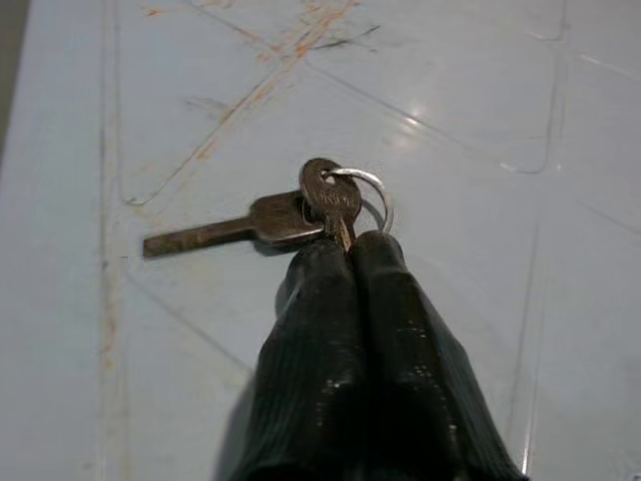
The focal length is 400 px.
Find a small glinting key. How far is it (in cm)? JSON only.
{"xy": [276, 220], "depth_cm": 11.3}
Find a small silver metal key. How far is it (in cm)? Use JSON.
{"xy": [333, 197], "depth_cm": 12.3}
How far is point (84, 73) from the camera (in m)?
0.14
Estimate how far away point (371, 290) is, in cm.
8.2
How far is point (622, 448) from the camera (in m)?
0.09
